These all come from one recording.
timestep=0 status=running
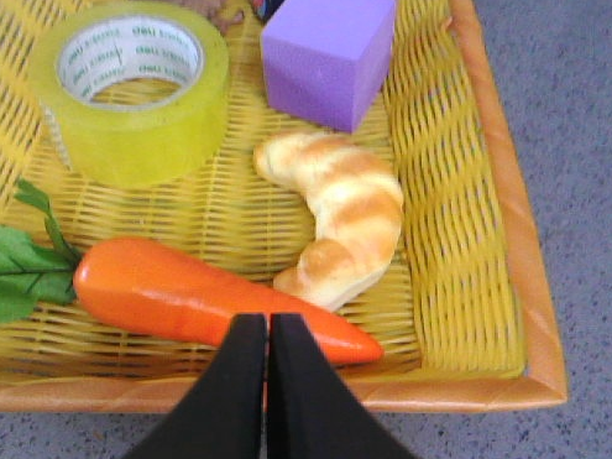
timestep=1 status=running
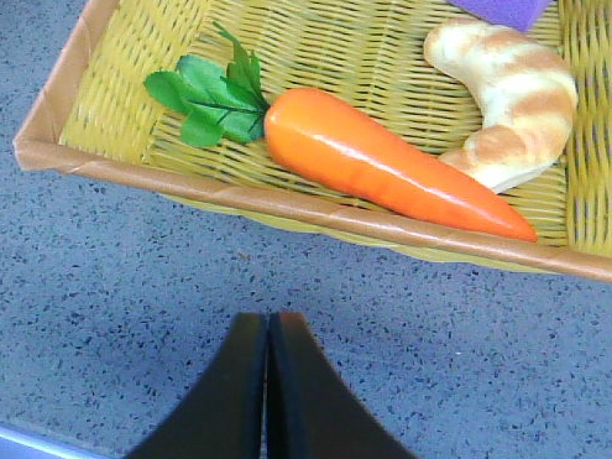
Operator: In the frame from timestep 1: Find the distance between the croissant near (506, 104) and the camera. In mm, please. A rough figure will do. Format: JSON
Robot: {"answer_mm": 308}
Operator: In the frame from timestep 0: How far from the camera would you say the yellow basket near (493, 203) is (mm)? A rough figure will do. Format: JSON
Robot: {"answer_mm": 274}
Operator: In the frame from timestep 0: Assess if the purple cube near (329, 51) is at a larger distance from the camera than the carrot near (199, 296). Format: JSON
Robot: {"answer": true}
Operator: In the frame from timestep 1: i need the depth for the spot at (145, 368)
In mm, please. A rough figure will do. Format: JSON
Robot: {"answer_mm": 274}
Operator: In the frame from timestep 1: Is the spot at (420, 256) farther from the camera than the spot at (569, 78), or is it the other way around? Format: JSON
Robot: {"answer": "spot at (569, 78)"}
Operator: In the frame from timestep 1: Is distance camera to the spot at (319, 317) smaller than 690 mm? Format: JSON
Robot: {"answer": true}
